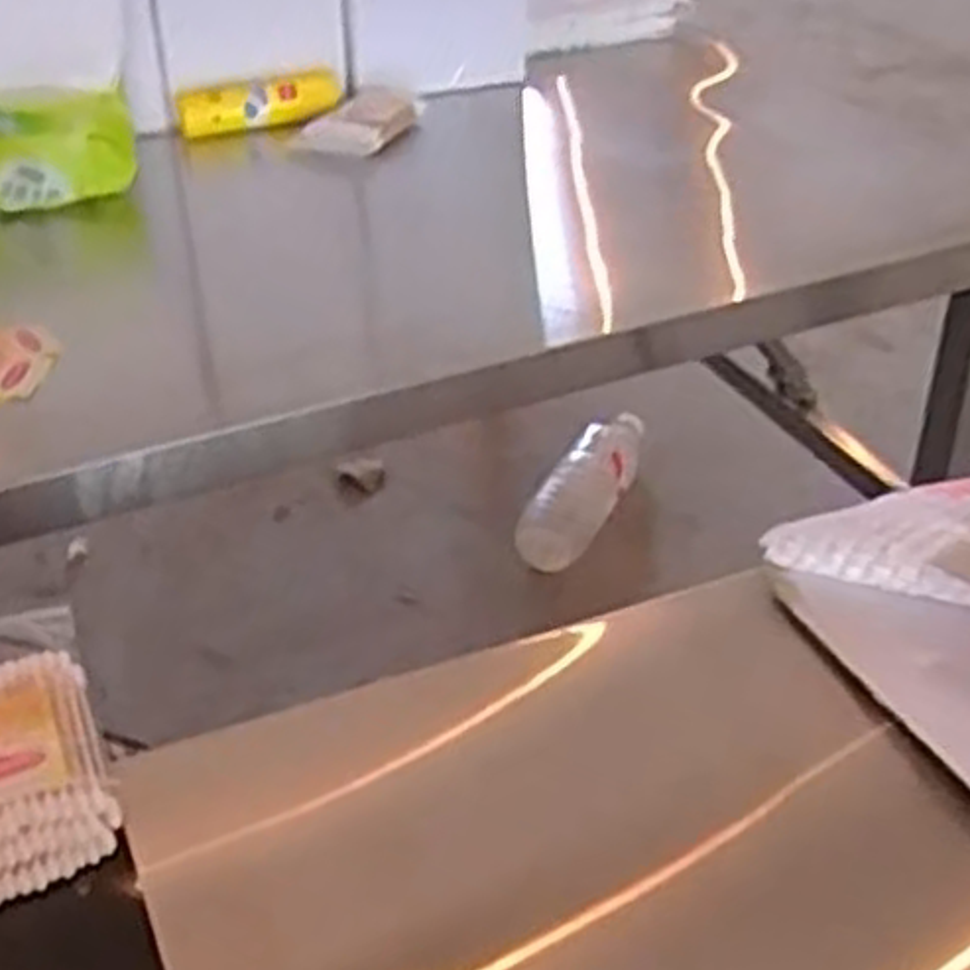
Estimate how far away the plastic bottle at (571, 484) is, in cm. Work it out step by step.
Endpoints: (636, 416), (529, 568)
Real size ≈ 17.9 cm
Size in pixels = √((636 - 529)² + (568 - 416)²) = 186 px
Focal length ≈ 1340 px
Depth = focal length · real size / size in pixels = 1340 · 17.9 / 186 = 129.0 cm
